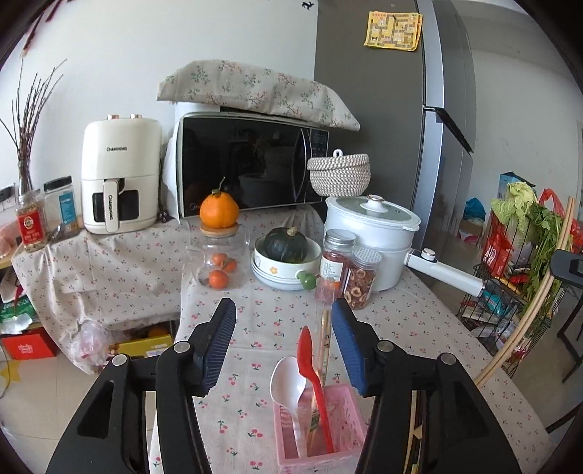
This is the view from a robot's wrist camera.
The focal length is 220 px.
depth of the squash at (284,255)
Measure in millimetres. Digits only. 468
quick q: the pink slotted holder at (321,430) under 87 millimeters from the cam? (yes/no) No
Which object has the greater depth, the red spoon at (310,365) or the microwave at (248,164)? microwave
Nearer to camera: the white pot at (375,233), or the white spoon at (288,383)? white spoon
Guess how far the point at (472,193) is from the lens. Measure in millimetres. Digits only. 2000
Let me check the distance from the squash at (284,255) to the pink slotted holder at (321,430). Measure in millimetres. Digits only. 348
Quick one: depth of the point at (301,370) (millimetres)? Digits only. 162
